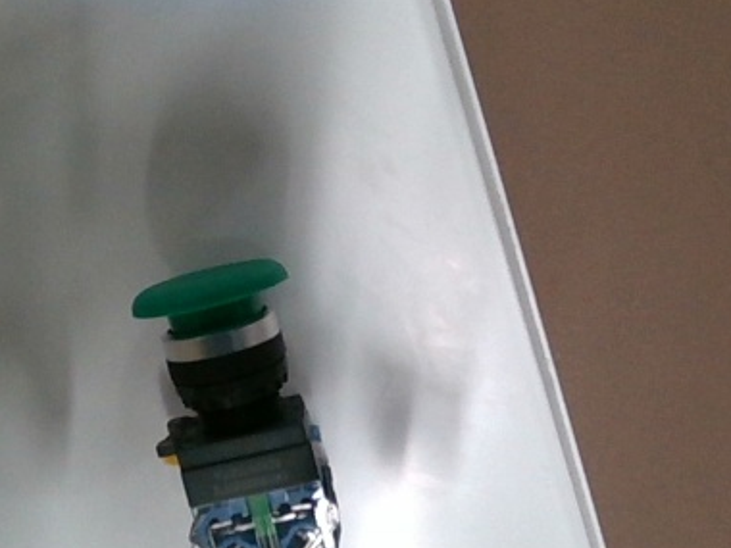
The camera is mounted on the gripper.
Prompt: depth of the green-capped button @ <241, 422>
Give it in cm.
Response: 18.1

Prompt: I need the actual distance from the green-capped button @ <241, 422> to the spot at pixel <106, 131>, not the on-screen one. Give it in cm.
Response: 8.7

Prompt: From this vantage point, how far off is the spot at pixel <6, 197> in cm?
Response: 19.8

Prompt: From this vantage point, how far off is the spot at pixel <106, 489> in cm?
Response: 20.6

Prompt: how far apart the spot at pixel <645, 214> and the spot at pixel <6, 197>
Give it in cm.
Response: 22.1

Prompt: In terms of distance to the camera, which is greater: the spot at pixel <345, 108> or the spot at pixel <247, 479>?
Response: spot at pixel <345, 108>

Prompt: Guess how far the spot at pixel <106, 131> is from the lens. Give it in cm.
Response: 20.0

